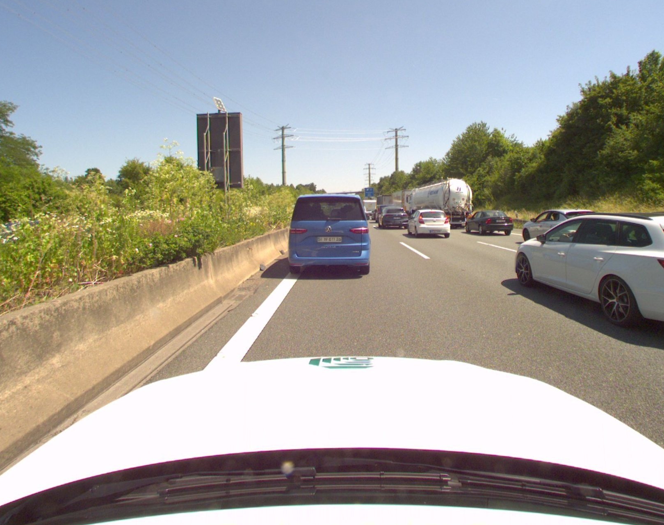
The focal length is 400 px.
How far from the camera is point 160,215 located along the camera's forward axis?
6.01m

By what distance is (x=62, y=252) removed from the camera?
4364 mm

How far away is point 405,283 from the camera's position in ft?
26.7

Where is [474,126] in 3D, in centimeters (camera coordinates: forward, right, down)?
(6662, 2492, -2346)

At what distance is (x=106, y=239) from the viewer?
460 cm

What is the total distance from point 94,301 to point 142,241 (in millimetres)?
1802

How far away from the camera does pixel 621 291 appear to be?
16.5 feet

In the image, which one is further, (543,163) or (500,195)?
(500,195)

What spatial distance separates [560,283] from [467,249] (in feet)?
27.5

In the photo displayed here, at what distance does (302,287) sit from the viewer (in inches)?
310

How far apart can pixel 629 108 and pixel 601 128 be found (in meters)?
2.74

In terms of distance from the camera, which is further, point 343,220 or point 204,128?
point 204,128

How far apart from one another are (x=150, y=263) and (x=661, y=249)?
20.3ft

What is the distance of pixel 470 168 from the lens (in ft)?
208

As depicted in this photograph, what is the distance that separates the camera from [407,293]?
290 inches

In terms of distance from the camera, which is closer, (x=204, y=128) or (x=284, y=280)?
(x=284, y=280)

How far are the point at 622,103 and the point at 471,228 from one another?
19.4 m

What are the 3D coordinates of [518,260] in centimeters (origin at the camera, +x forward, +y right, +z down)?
(796, 371, -8)

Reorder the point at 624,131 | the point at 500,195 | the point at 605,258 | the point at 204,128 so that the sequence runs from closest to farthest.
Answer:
the point at 605,258 < the point at 204,128 < the point at 624,131 < the point at 500,195

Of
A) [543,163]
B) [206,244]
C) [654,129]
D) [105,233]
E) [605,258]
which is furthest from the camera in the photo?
[543,163]

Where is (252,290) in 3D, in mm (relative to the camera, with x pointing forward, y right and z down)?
(7960, -1546, 495)

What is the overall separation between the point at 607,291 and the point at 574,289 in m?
0.76

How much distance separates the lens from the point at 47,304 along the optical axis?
3.33 m
